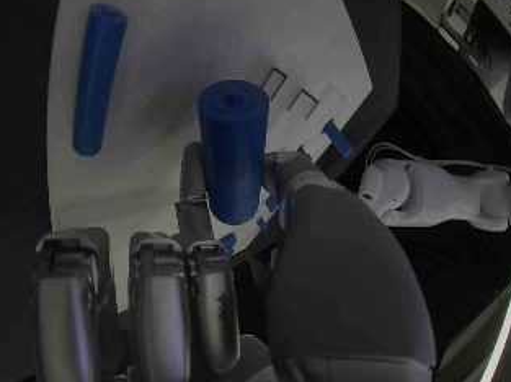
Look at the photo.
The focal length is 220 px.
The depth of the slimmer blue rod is 6 centimeters.
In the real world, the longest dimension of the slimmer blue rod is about 5 centimeters.
